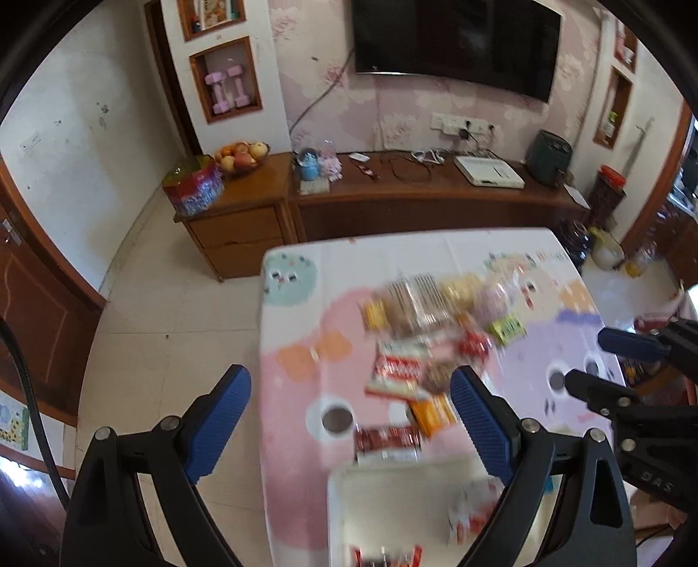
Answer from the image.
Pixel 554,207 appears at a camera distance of 1099 millimetres.
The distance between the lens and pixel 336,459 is 302 millimetres.
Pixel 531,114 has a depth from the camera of 1005 millimetres.
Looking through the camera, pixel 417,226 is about 1263 millimetres away.
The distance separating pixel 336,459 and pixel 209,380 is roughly 950 millimetres.
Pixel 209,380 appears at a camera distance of 1028 millimetres.
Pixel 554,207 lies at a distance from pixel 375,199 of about 1027 millimetres.
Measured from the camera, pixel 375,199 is 1110 millimetres away.
